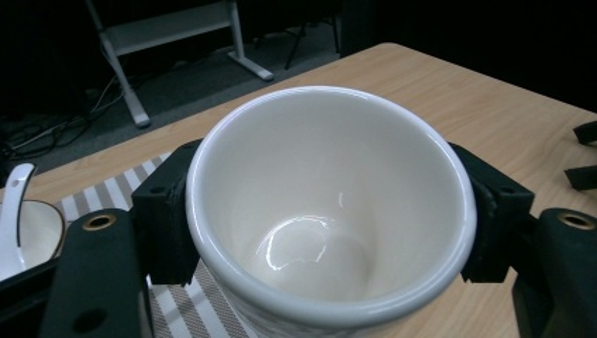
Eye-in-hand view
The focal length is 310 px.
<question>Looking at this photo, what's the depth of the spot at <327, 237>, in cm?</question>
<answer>about 12.1 centimeters</answer>
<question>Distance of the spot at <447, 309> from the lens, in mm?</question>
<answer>about 237 millimeters</answer>
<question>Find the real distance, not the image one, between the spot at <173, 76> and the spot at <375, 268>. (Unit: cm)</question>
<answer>about 223.8 centimeters</answer>
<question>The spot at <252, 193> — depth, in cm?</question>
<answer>about 10.7 centimeters</answer>
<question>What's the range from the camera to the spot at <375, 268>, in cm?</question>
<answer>about 10.6 centimeters</answer>
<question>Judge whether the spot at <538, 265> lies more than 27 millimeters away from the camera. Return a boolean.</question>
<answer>true</answer>
